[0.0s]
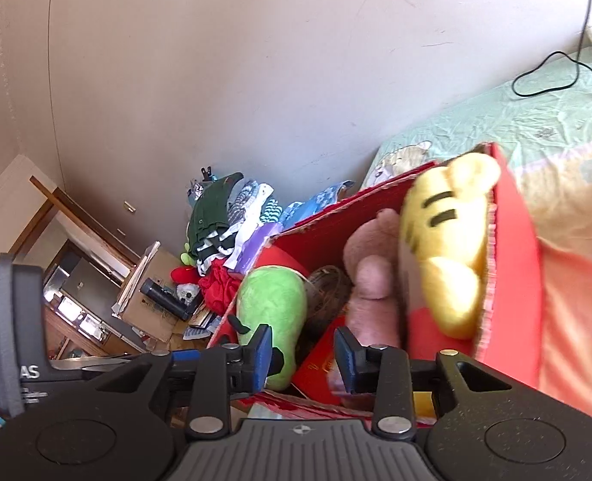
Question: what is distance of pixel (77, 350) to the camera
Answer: 214.5 cm.

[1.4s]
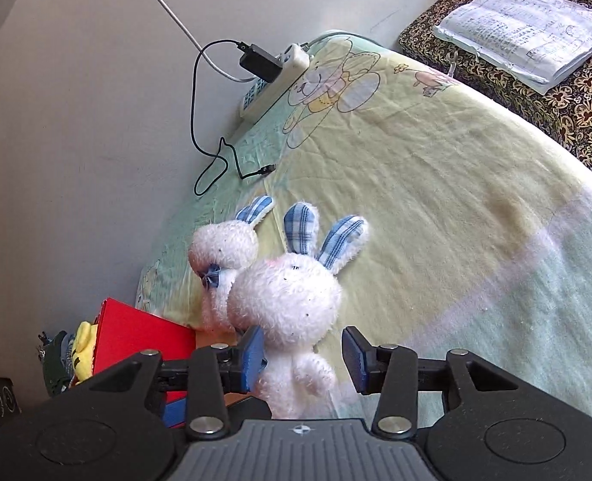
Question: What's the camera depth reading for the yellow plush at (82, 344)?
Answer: 27.4 cm.

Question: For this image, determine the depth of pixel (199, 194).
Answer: 66.7 cm.

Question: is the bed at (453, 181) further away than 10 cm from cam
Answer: Yes.

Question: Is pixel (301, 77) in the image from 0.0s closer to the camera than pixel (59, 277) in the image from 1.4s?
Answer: Yes.

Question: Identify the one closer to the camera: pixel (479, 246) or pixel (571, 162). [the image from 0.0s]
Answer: Pixel (479, 246).

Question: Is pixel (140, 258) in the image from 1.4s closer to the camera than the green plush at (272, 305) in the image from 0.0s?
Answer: No.

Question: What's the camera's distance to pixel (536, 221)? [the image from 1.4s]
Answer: 14.0 cm.

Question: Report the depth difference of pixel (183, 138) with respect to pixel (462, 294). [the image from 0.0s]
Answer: 89.7 cm.

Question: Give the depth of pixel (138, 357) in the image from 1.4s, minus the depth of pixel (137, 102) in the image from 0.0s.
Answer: -88.4 cm.

